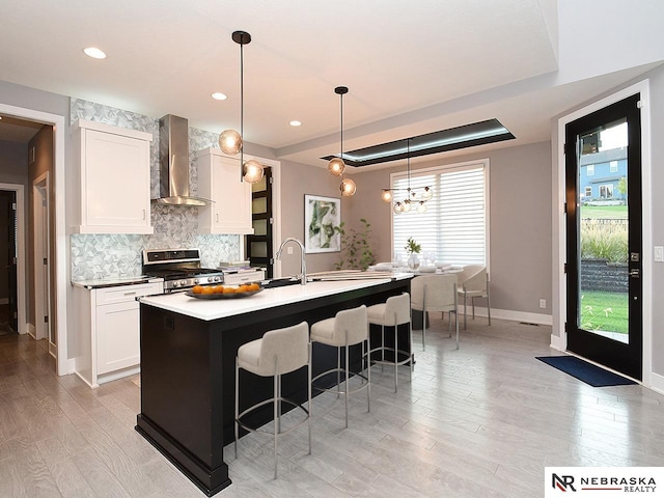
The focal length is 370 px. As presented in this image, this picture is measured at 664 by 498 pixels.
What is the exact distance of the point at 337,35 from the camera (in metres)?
2.71

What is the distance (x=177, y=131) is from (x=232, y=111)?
28.5 inches

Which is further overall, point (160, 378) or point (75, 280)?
point (75, 280)

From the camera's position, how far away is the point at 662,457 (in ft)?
7.05

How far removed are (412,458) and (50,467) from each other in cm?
213

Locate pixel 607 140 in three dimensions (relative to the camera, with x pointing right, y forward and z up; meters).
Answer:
(2.70, 3.59, 1.06)

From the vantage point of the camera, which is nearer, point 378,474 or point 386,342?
point 378,474

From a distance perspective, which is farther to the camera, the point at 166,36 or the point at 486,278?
the point at 486,278

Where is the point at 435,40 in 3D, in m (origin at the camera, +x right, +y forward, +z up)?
(0.79, 2.80, 1.59)

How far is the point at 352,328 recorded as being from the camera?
8.55ft

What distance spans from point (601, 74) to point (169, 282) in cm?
449

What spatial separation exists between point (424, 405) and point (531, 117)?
3451 millimetres

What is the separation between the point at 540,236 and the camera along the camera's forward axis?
5.37 m

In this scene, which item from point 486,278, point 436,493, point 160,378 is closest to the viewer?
point 436,493

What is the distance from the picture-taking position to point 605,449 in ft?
7.33

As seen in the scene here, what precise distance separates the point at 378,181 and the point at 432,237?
5.13ft

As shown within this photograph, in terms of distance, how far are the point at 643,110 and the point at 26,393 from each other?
19.2ft

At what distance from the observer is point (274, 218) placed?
5.98m

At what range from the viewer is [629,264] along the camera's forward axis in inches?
131

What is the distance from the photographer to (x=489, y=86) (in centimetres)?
367

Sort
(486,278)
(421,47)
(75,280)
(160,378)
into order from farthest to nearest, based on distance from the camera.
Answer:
1. (486,278)
2. (75,280)
3. (421,47)
4. (160,378)

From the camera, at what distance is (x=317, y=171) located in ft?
22.1

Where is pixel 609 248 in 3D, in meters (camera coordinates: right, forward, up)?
(2.72, 3.60, 0.01)
